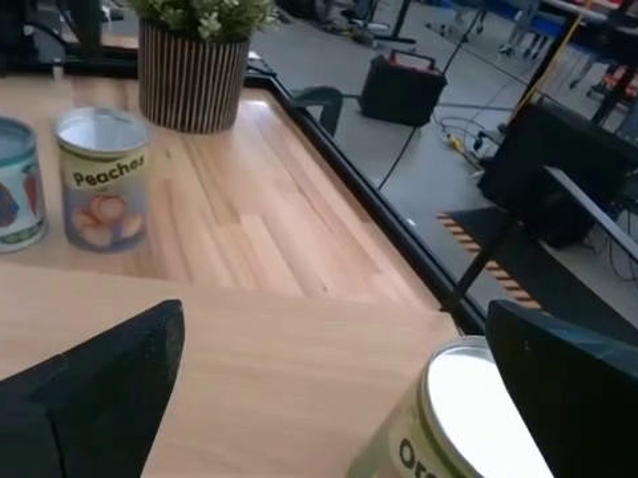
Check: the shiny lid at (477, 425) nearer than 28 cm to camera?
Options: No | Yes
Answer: Yes
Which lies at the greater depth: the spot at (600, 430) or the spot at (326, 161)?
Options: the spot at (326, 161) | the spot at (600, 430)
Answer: the spot at (326, 161)
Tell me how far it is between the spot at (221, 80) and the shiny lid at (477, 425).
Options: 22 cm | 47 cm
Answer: 47 cm
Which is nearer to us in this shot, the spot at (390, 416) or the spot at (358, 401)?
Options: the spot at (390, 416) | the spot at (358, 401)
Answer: the spot at (390, 416)
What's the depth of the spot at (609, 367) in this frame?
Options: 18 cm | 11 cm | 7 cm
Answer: 7 cm
